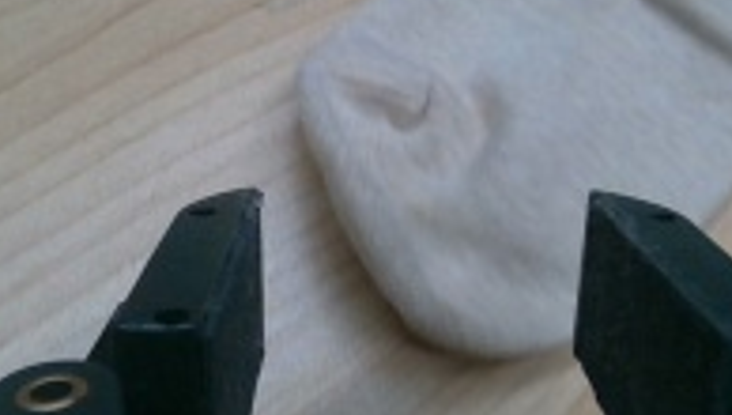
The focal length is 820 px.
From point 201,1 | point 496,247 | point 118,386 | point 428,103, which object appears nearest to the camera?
point 118,386

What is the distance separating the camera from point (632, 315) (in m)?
0.088

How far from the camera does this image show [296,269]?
0.140 meters

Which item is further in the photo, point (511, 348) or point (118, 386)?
point (511, 348)

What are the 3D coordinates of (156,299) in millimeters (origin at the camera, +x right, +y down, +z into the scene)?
(-20, 9, 76)

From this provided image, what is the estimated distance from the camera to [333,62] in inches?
6.24

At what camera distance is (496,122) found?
0.492 ft

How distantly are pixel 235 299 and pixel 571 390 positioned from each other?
0.229 ft

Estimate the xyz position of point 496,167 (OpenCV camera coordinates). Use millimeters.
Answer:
(22, -7, 139)

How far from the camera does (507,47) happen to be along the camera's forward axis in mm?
167

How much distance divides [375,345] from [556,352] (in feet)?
0.095

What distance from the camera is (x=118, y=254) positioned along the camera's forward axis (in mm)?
138

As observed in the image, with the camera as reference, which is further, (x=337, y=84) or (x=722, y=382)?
(x=337, y=84)

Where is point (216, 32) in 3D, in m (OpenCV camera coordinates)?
(-0.031, -0.036, 0.167)

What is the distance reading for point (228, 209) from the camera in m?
0.096

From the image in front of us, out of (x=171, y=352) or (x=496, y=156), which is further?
(x=496, y=156)

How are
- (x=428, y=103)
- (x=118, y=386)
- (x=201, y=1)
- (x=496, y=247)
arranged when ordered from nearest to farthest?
(x=118, y=386) < (x=496, y=247) < (x=428, y=103) < (x=201, y=1)

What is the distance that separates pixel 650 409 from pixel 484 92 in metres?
0.085

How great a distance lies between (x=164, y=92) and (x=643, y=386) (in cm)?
10.7

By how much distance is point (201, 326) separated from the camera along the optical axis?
7.2 cm

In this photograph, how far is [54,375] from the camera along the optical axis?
70 millimetres

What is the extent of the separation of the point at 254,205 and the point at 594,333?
4.4 centimetres
